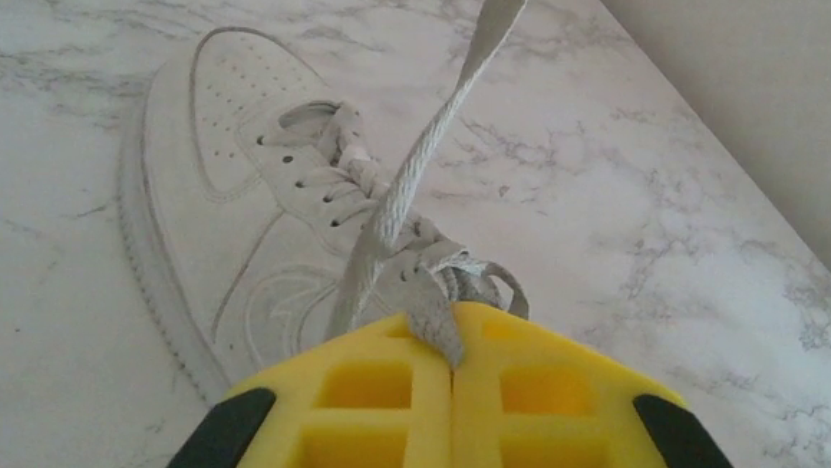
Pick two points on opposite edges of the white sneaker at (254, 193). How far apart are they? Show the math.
True size ≈ 10.4 cm
Opposite edges: (133, 261), (362, 133)
Size in pixels = √((362 − 133)² + (261 − 133)²) = 262 px
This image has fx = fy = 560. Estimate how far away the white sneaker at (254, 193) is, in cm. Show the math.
Depth = focal length × true size ÷ size in pixels = 560 × 10.4 ÷ 262 = 22.2 cm
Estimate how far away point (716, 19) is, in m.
0.717
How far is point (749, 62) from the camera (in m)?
0.695
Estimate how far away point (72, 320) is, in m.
0.200
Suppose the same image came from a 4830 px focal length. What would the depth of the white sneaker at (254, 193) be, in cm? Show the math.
Depth = focal length × true size ÷ size in pixels = 4830 × 10.4 ÷ 262 = 191.7 cm
